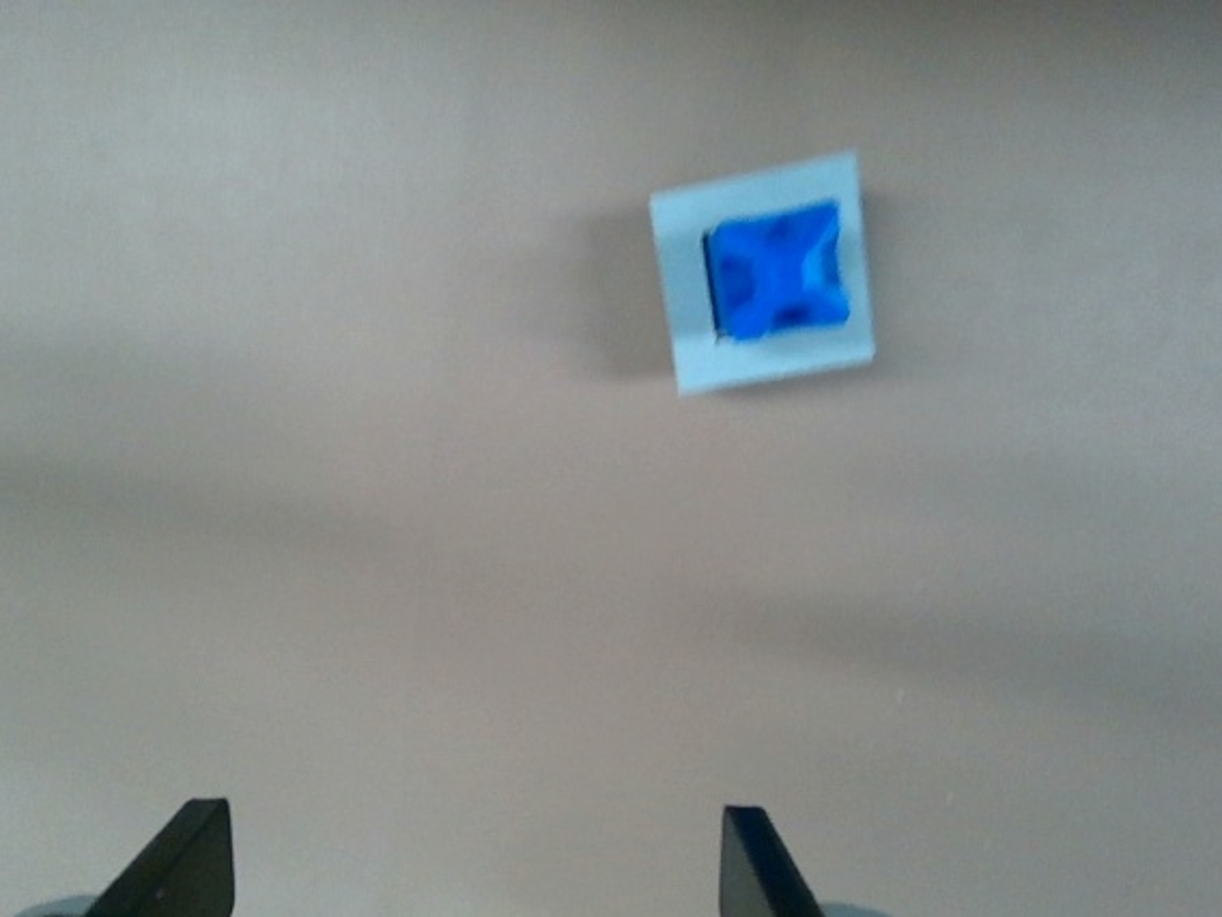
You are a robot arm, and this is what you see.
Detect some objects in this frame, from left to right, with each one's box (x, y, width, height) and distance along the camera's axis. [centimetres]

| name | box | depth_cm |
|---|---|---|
| light blue square box | [650, 153, 226, 241] | 39.2 |
| blue plastic block | [704, 200, 146, 142] | 37.5 |

